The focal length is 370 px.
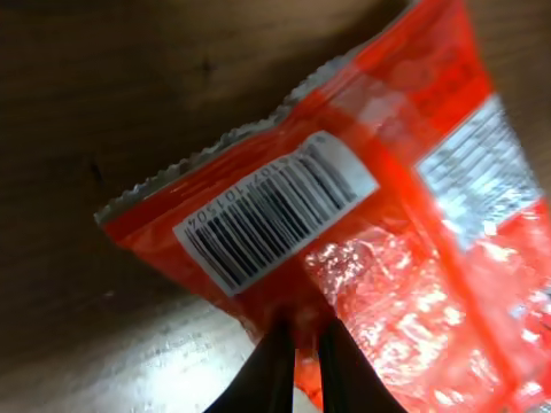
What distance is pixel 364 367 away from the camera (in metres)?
0.066

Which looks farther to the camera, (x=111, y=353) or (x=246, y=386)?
(x=111, y=353)

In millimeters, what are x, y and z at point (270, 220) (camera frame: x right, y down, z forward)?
(-1, 3, 83)

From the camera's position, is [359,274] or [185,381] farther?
[185,381]

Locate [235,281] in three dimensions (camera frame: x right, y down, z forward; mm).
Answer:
(-9, 17, 86)

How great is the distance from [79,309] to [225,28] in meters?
0.083

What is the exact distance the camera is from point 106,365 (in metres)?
0.103

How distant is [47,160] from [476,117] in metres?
0.106

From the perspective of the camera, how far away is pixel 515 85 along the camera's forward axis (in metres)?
0.146

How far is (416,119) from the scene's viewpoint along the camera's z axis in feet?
0.290

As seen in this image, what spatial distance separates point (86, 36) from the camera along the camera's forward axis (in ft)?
0.296

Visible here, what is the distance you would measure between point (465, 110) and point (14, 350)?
12.6 cm

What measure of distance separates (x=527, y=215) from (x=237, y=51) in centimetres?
9.2

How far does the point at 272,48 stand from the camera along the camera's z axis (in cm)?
10.7

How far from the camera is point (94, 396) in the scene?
0.337 feet

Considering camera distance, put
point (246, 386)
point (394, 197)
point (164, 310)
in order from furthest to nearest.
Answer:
point (164, 310)
point (394, 197)
point (246, 386)

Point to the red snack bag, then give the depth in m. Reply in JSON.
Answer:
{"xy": [427, 275], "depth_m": 0.094}

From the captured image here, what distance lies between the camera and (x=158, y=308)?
10.6 cm
